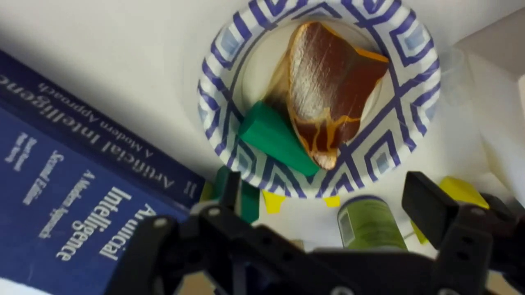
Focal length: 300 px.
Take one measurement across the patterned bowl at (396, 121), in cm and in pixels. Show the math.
Actual size ≈ 14.4 cm
Edges: (200, 99), (437, 99)
Apparent size = 437 - 200 = 237 px
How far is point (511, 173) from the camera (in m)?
0.22
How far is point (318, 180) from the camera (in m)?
0.23
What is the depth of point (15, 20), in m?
0.19
